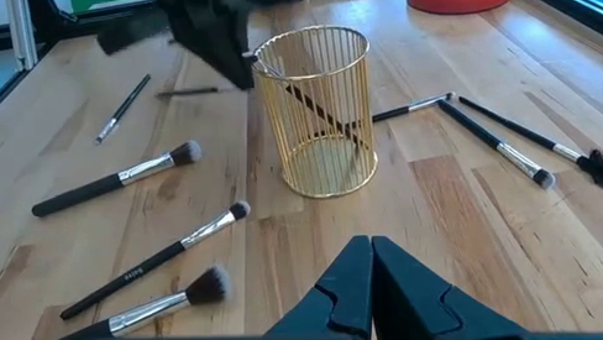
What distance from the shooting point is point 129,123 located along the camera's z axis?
45.4 centimetres

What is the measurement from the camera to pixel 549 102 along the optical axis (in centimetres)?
35.7

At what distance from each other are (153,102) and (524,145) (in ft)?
1.299

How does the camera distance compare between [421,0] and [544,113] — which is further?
[421,0]

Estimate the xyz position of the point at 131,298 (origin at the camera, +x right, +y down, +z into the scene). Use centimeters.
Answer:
(-11.0, 8.4, 26.9)

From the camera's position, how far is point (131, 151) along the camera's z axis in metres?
0.408

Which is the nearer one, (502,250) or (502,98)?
(502,250)

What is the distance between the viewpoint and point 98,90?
21.03 inches

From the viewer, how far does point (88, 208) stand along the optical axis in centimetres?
35.0

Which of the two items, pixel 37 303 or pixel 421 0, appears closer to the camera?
pixel 37 303

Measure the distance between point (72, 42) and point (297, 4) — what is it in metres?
0.378

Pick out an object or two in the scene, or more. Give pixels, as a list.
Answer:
- wire cup [315, 108]

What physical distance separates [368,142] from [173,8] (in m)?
0.194

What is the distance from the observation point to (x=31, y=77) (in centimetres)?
60.8

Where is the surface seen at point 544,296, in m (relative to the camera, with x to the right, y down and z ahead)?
(0.139, 0.072, 0.215)

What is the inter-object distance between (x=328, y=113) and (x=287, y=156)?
53 millimetres

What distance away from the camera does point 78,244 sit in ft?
1.044

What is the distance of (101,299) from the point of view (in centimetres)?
27.0
